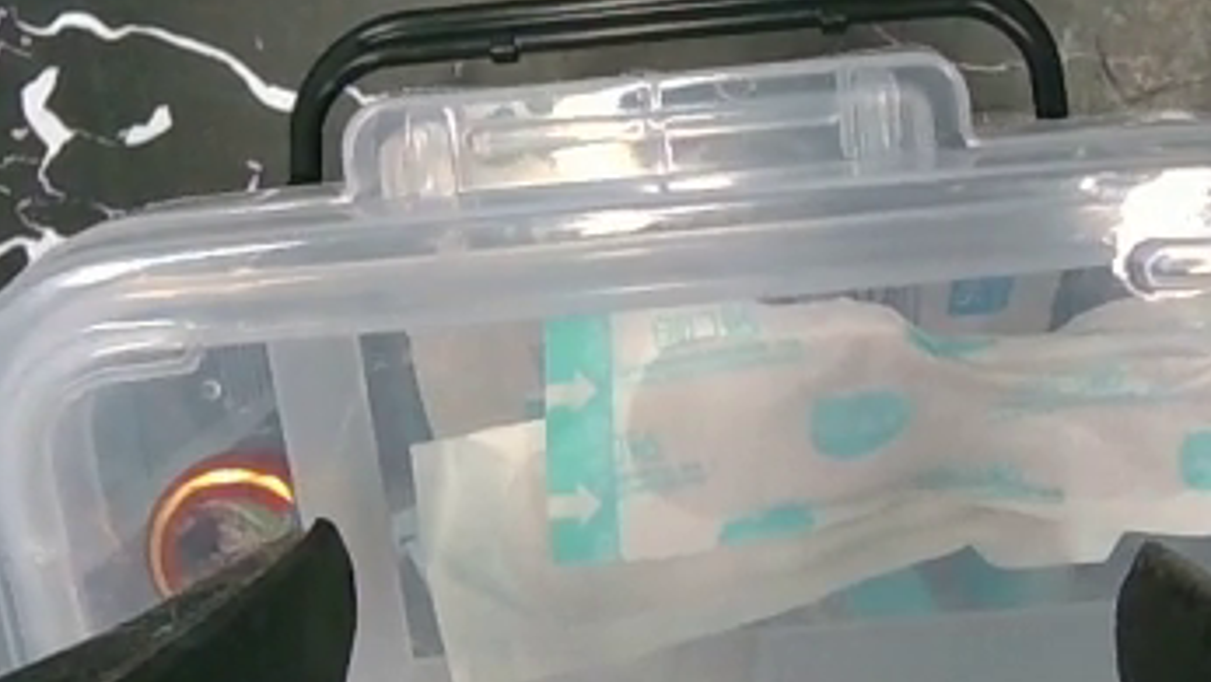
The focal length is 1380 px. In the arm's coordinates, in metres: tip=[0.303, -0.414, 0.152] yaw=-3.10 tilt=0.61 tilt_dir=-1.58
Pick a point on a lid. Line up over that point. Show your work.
Lid: pixel (743, 417)
Where the gripper would land: (726, 518)
Gap right in the picture ~ 0.002 m
Gap up in the picture ~ 0.013 m
Picture right, in the arm's axes = (cos(yaw), sin(yaw)) = (cos(-3.10), sin(-3.10)) = (-0.999, -0.042)
Picture up, in the arm's axes = (-sin(yaw), cos(yaw)) = (0.042, -0.999)
Move = gap right * picture right + gap up * picture up = 0.002 * (-0.999, -0.042) + 0.013 * (0.042, -0.999) = (-0.001, -0.013) m
New position = tip + move = (0.303, -0.414) + (-0.001, -0.013) = (0.302, -0.427) m
Length of the move = sqrt((-0.001)**2 + (-0.013)**2) = 0.013 m
Lined up before the move (within 0.02 m)? 0.013 < 0.02, so yes
